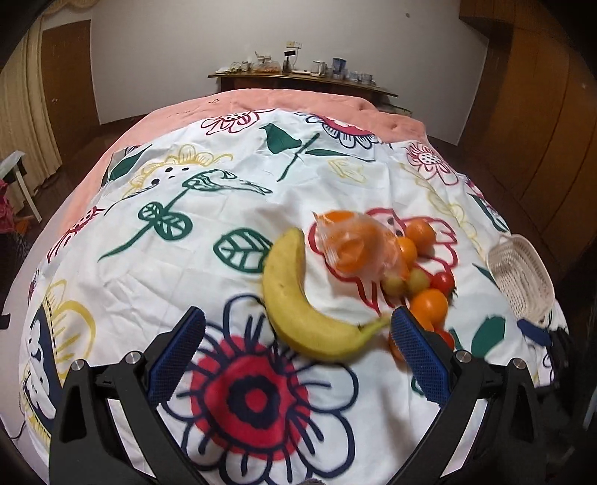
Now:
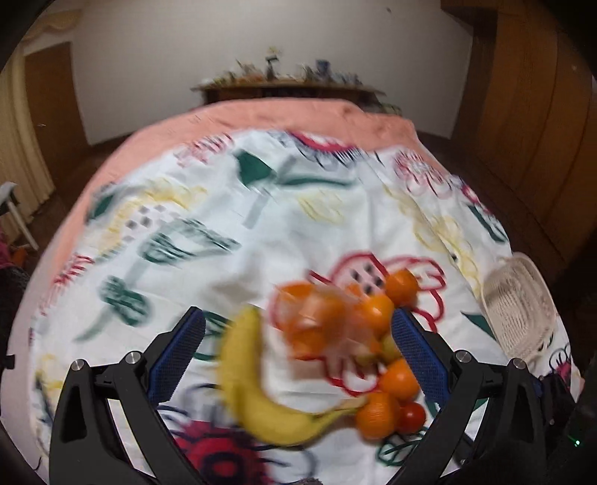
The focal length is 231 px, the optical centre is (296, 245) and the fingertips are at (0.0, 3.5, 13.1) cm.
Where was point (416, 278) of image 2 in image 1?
[434, 230]
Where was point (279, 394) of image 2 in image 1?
[320, 307]
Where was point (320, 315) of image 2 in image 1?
[362, 233]
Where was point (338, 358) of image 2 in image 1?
[372, 282]
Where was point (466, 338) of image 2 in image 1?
[477, 285]
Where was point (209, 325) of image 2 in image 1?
[254, 242]
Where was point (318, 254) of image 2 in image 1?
[347, 204]
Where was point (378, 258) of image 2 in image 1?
[398, 215]
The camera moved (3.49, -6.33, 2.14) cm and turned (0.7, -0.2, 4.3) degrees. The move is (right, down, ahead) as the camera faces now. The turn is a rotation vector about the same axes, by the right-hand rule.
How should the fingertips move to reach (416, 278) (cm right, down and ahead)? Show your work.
Match in image 1: (434, 230)
Lens distortion: too large to triangulate
Depth ≈ 23.5 cm
Right of the camera ≈ 13.8 cm
Down from the camera ≈ 3.7 cm
From the fingertips = (right, down, depth) - fingertips = (13.8, 3.7, 23.5) - (0.0, 3.5, 13.1) = (13.8, 0.2, 10.4) cm
Between the fingers? no
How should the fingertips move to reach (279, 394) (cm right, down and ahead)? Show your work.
Match in image 1: (320, 307)
Lens distortion: too large to triangulate
Depth ≈ 14.9 cm
Right of the camera ≈ -1.3 cm
Down from the camera ≈ 11.3 cm
From the fingertips = (right, down, depth) - fingertips = (-1.3, 11.3, 14.9) - (0.0, 3.5, 13.1) = (-1.3, 7.8, 1.8) cm
Between the fingers? no
